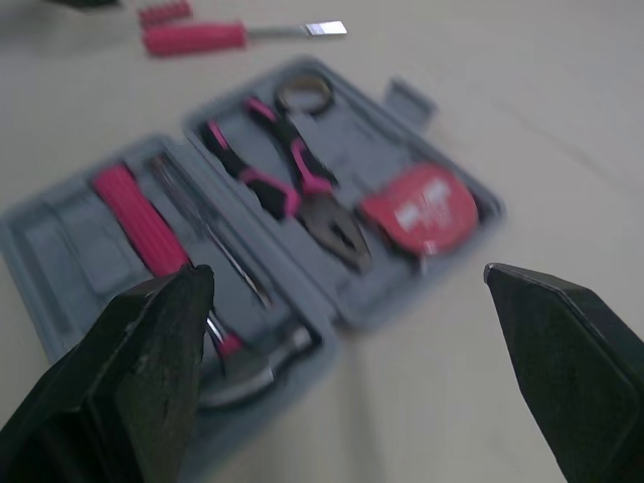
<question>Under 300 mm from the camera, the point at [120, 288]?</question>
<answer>Yep</answer>
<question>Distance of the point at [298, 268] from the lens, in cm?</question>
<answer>About 21.4 cm</answer>
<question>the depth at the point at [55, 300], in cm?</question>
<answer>About 21.3 cm</answer>
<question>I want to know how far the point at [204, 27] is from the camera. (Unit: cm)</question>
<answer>About 33.3 cm</answer>
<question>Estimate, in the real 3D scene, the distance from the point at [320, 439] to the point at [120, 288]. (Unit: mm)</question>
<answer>About 132 mm</answer>
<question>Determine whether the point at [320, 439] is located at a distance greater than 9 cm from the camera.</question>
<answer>Yep</answer>
